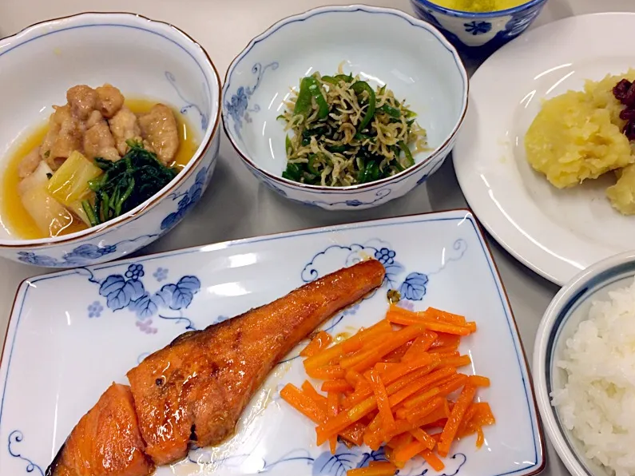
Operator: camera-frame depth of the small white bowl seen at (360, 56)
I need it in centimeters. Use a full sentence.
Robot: In this image, the depth of the small white bowl seen at (360, 56) is roughly 37.7 cm.
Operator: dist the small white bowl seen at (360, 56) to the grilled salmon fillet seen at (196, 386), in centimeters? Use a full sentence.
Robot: In the real scene, the small white bowl seen at (360, 56) and the grilled salmon fillet seen at (196, 386) are separated by 19.7 cm, point to point.
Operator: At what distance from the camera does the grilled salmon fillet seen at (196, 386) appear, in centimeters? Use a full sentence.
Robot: The depth of the grilled salmon fillet seen at (196, 386) is 28.5 cm.
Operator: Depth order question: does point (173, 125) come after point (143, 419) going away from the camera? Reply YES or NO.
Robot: YES
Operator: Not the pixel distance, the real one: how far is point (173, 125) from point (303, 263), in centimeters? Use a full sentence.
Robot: The real-world distance between point (173, 125) and point (303, 263) is approximately 9.9 cm.
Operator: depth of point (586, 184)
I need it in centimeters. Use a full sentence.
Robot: The distance from the camera to point (586, 184) is 34.1 cm.
